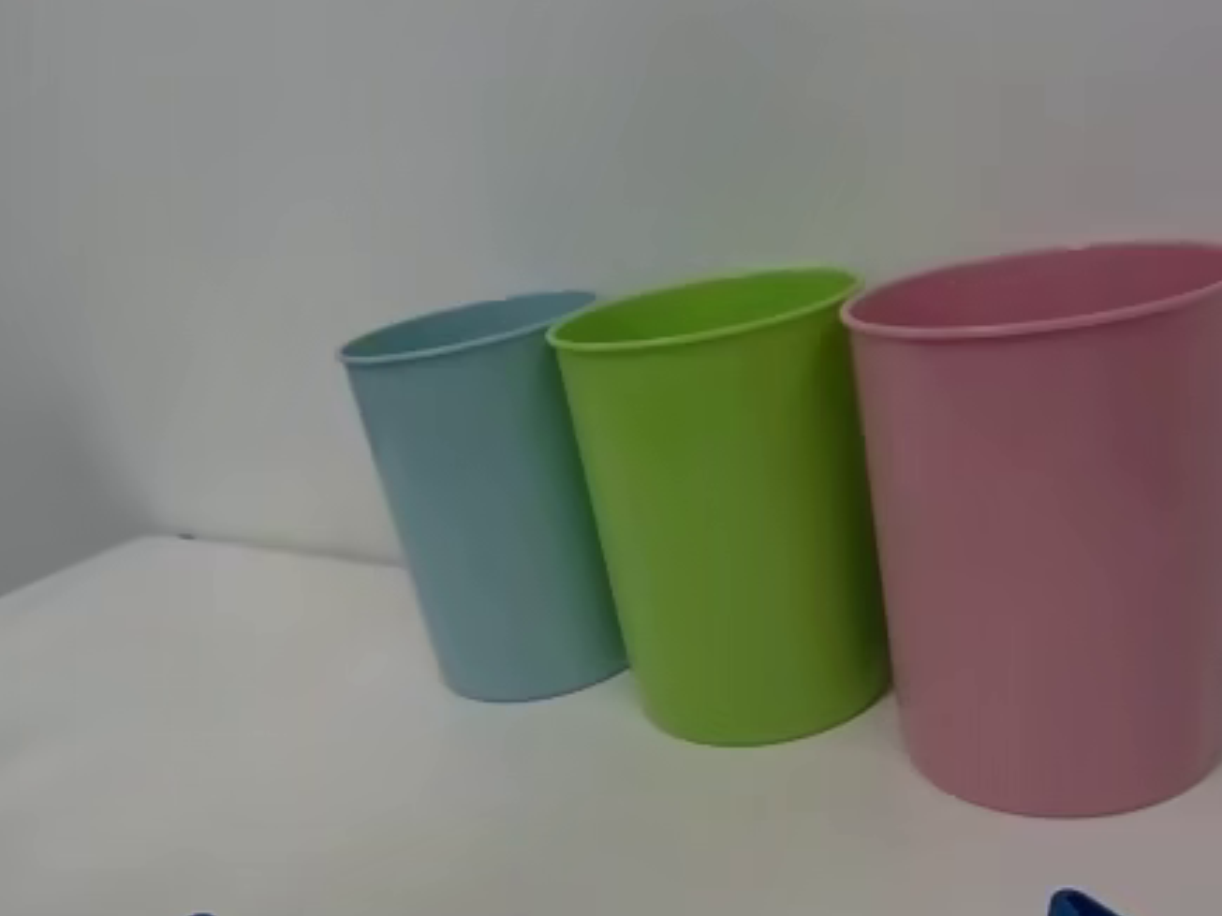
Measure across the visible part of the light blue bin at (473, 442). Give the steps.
Actual size ≈ 25.8 cm
Edge pixels: (464, 306), (500, 698)
Apparent size = √((500 − 464)² + (698 − 306)²) = 394 px
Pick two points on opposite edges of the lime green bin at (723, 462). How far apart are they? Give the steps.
Actual size ≈ 26.5 cm
Edge pixels: (697, 281), (759, 741)
Apparent size = √((759 − 697)² + (741 − 281)²) = 464 px
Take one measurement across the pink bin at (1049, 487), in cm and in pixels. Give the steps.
Actual size ≈ 26.4 cm
Edge pixels: (1042, 255), (1118, 811)
Apparent size = √((1118 − 1042)² + (811 − 255)²) = 561 px
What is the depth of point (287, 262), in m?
0.87
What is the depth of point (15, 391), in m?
1.23
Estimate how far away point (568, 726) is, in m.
0.65
